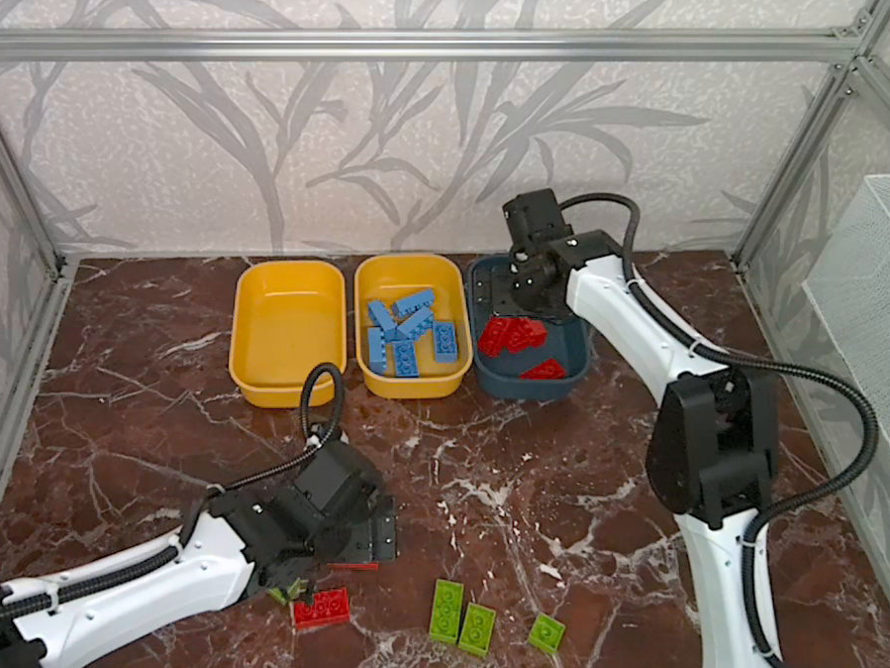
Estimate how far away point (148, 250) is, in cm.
126.2
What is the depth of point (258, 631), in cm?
84.9
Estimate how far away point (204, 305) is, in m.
1.17
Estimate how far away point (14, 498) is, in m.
0.96
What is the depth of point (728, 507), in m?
0.63
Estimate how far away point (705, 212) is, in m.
1.21
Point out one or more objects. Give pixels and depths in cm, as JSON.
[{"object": "small green lego brick", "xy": [546, 633], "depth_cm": 82.8}]
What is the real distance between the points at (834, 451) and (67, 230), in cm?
124.2
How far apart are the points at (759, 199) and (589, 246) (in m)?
0.60
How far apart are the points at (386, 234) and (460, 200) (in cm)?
13.9
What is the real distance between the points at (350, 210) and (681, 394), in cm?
71.5
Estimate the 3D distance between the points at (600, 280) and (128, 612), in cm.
51.0
